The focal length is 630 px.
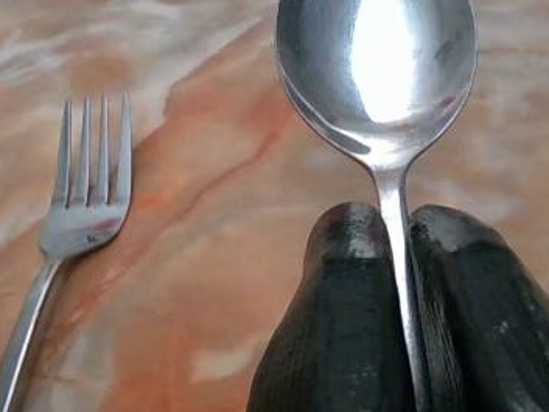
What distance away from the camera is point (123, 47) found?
0.241 meters

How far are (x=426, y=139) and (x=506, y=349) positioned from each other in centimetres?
6.9

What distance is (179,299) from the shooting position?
0.488 feet

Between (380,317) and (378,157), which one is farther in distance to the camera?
(378,157)

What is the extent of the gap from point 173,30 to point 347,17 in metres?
0.137

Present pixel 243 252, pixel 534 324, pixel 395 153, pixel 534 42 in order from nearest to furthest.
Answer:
pixel 534 324 → pixel 395 153 → pixel 243 252 → pixel 534 42

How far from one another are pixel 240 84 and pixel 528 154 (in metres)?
0.095

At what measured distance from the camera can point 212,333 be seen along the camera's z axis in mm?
140

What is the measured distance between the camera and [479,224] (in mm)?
86

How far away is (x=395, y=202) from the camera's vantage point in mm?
118

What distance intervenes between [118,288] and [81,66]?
0.113m

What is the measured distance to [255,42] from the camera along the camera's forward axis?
8.99 inches

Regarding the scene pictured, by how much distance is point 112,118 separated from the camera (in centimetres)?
20.5

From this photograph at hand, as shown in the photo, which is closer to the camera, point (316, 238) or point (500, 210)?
point (316, 238)

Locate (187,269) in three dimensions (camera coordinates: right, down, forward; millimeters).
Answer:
(-21, 15, 154)

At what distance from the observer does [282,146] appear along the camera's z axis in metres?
0.181

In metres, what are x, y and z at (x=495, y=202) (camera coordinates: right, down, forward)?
(0.054, -0.001, 0.150)

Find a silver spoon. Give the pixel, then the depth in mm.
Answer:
(377, 24), 123 mm
